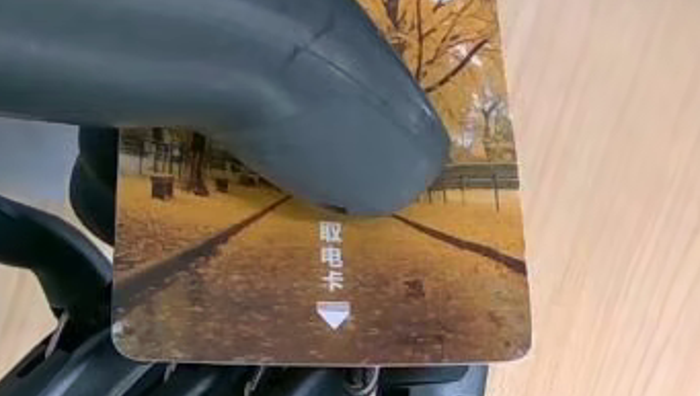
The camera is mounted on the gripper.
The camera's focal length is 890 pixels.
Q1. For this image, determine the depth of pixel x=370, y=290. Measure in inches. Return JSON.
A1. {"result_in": 4.7}

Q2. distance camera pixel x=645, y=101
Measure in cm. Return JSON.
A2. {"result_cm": 29.9}

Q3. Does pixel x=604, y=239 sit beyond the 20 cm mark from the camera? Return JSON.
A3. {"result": true}

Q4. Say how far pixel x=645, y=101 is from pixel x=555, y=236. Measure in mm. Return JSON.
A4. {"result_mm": 57}

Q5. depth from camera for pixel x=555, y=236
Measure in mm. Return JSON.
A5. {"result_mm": 287}

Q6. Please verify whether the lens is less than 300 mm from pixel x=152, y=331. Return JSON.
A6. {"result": true}

